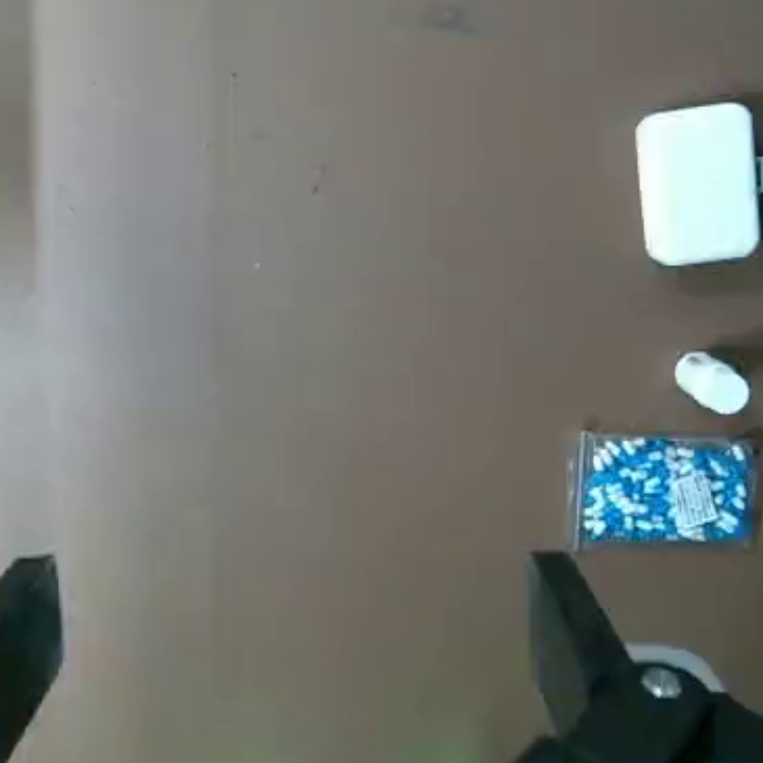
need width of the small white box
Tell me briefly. It measures about 77 mm.
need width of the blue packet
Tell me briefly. It measures about 85 mm.
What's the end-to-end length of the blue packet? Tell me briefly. Best guess, 142 mm.
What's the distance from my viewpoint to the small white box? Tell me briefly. 558 mm or so.
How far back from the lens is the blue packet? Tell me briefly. Roughly 622 mm.
